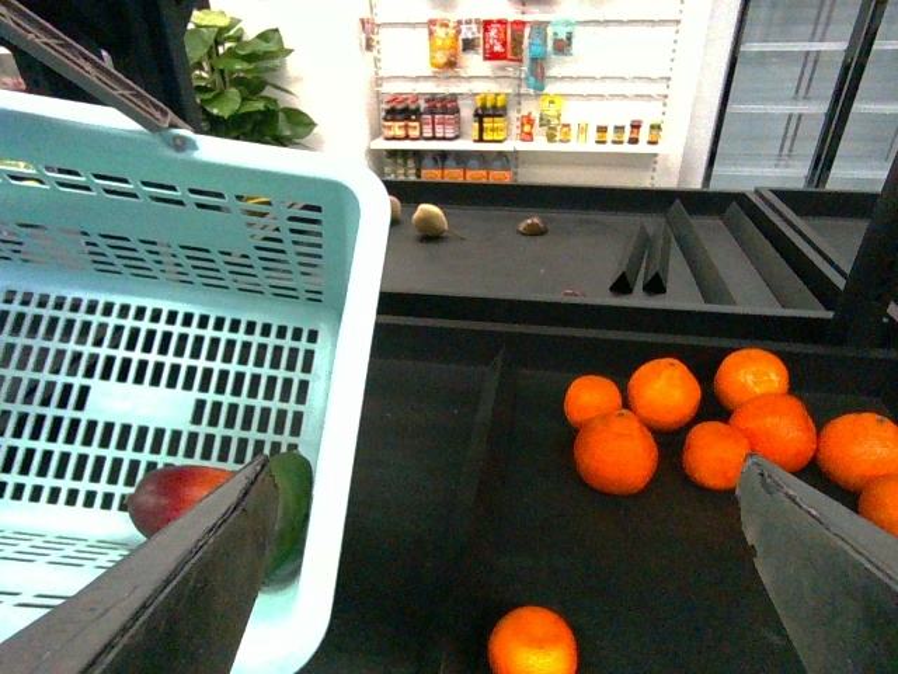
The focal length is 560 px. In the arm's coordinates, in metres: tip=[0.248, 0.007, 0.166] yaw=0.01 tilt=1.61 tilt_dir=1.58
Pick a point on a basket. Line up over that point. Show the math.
Basket: at (191, 277)
Going straight down, the gripper lands: below the picture
Error right in the picture ≈ -0.219 m
Error up in the picture ≈ 0.342 m
Picture right, in the arm's axes = (cos(yaw), sin(yaw)) = (cos(0.01), sin(0.01)) = (1.000, 0.010)
Picture up, in the arm's axes = (-sin(yaw), cos(yaw)) = (-0.010, 1.000)
Move = error right * picture right + error up * picture up = -0.219 * (1.000, 0.010) + 0.342 * (-0.010, 1.000) = (-0.222, 0.340) m
Goal = tip + move = (0.248, 0.007) + (-0.222, 0.340) = (0.026, 0.347) m
Distance to move = sqrt((-0.222)^2 + 0.340^2) = 0.406 m
Lined up already (within 0.02 m)? 0.406 >= 0.02, so no
